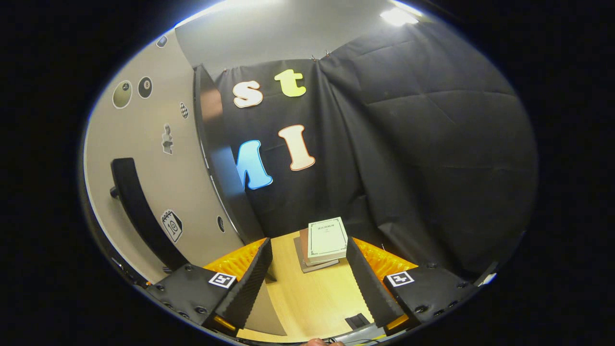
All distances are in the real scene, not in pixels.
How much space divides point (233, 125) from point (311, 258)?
86.7 cm

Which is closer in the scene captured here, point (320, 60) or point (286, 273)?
point (286, 273)

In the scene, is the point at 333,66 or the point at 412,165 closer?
the point at 412,165

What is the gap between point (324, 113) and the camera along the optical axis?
3.088ft

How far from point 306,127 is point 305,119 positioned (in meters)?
0.061

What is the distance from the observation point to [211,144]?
0.367 meters

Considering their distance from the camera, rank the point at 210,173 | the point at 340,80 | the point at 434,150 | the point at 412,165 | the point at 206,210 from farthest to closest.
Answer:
the point at 340,80
the point at 412,165
the point at 434,150
the point at 210,173
the point at 206,210

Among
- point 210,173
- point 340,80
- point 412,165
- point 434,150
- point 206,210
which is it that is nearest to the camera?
point 206,210

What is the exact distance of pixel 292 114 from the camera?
0.914m

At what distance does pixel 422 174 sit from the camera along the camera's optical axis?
59.1cm

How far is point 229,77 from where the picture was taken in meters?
0.724

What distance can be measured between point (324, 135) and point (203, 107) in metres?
0.768

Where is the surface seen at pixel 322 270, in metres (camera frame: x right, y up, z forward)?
(0.063, -0.460, 0.549)

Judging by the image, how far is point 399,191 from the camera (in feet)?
2.369

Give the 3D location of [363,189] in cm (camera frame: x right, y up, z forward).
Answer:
(35.6, -9.0, 92.9)

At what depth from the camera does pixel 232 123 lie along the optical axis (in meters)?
0.771

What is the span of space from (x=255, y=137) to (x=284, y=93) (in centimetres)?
40.4

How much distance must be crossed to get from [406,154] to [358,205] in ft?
1.645

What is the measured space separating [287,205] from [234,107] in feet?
2.530

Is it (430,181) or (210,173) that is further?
(430,181)

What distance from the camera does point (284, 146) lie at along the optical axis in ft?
2.977

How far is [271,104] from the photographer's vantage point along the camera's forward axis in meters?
0.861

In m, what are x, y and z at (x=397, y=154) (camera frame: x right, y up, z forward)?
(0.458, 0.132, 0.684)
